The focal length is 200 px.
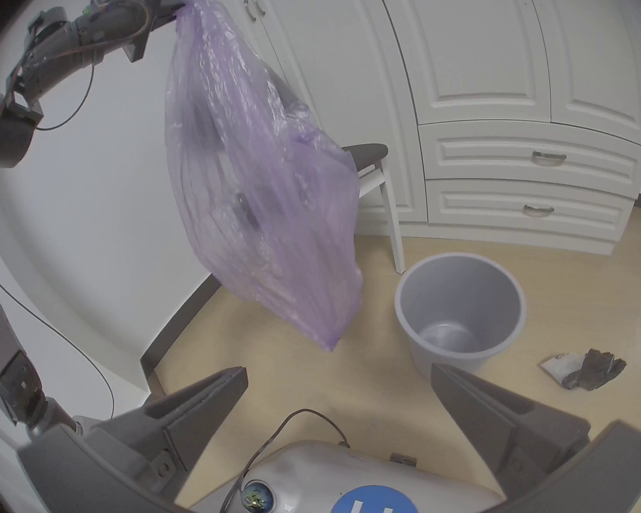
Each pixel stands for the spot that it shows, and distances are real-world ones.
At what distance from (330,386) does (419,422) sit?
241 millimetres

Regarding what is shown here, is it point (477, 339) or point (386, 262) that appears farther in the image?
point (386, 262)

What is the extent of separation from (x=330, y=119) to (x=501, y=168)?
1.903 ft

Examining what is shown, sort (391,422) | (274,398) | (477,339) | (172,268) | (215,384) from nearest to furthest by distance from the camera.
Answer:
1. (215,384)
2. (391,422)
3. (477,339)
4. (274,398)
5. (172,268)

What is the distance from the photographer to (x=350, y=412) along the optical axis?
406mm

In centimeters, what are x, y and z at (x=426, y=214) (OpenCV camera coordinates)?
(39.9, -16.2, 70.4)

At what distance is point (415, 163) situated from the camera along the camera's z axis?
0.598 metres

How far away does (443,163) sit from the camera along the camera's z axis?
0.546 meters

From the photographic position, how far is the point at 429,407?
345 millimetres

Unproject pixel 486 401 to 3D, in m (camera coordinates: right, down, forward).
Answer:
(0.056, 0.049, 0.045)

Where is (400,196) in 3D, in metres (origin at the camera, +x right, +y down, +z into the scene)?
(0.299, -0.227, 0.712)

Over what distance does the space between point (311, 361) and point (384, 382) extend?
0.222 m

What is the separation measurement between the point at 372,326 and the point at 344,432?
304 millimetres

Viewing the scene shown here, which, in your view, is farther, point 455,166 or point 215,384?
point 455,166

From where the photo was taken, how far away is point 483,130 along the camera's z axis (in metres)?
0.411

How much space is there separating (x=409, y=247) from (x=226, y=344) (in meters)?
0.835

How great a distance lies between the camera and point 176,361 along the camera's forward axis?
0.753 metres

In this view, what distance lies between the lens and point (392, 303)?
605 millimetres

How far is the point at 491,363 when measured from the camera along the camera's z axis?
34.7cm

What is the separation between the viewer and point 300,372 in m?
0.540

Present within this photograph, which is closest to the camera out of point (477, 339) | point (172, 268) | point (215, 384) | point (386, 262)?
point (215, 384)

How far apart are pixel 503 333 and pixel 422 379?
0.226m

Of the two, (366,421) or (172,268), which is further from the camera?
(172,268)
